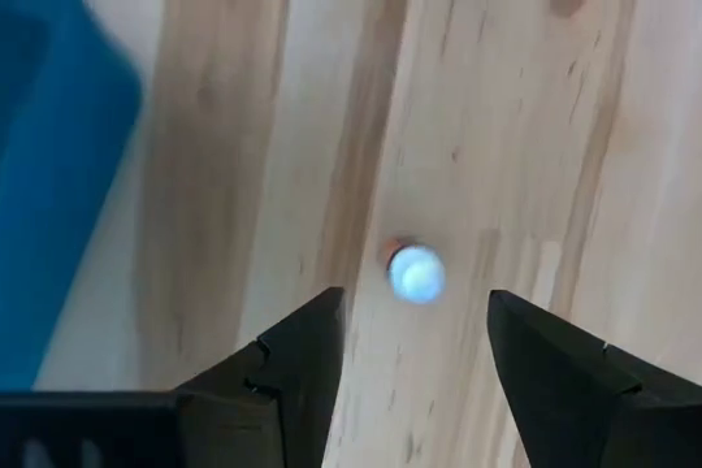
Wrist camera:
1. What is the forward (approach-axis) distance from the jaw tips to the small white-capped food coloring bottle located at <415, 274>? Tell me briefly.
Around 0.026 meters to go.
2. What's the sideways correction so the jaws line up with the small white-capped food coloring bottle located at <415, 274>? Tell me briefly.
0.001 meters left or so.
